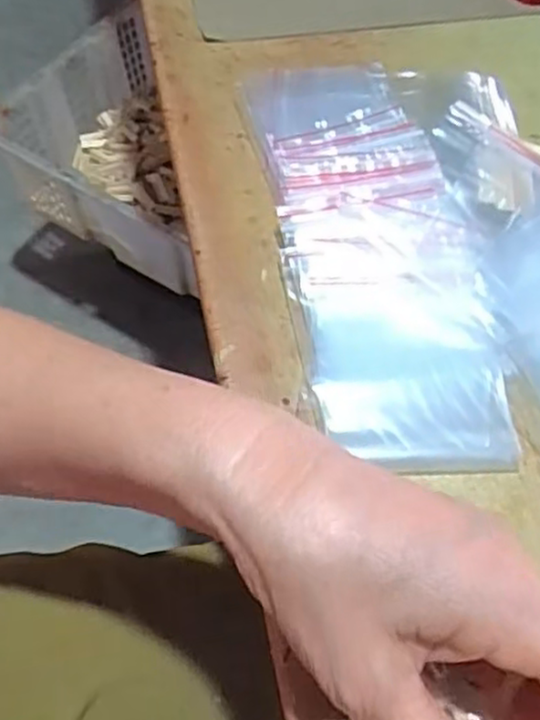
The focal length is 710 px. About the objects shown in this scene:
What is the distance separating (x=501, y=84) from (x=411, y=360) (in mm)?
218

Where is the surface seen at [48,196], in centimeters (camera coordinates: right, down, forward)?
(-33.1, -24.6, 107.7)

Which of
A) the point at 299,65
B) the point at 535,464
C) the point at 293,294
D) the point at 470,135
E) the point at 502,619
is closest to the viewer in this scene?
the point at 502,619

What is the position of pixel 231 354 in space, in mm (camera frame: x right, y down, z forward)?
(-18, -3, 328)

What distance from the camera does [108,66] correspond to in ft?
3.648

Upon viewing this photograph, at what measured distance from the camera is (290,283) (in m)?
0.345

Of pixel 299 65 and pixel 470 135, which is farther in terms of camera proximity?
pixel 299 65

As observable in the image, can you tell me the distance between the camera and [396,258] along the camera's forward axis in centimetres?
34.4

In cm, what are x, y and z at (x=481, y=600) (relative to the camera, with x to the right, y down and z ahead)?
(5.7, 6.5, 19.5)

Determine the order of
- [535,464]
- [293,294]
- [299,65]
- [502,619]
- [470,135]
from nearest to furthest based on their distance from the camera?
1. [502,619]
2. [535,464]
3. [293,294]
4. [470,135]
5. [299,65]

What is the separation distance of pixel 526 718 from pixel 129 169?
956mm

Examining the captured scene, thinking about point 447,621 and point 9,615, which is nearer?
point 447,621

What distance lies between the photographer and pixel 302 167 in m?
0.377

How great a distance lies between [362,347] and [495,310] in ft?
0.216

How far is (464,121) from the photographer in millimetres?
382

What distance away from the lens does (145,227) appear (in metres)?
0.910

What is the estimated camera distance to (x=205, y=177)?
0.378m

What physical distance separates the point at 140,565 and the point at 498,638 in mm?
274

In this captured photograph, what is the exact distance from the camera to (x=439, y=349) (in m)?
0.323

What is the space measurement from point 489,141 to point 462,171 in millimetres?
30

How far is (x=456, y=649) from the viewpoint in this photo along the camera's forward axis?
0.657 ft

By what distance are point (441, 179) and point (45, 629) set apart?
0.316m

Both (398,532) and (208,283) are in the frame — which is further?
(208,283)
